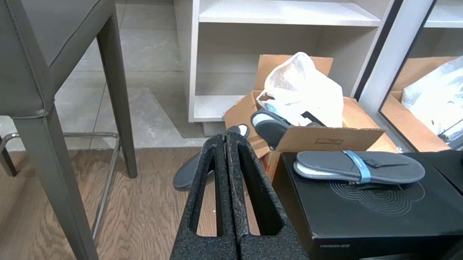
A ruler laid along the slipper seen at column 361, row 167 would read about 11.3 inches.
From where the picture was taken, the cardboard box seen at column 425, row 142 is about 33.6 inches away.
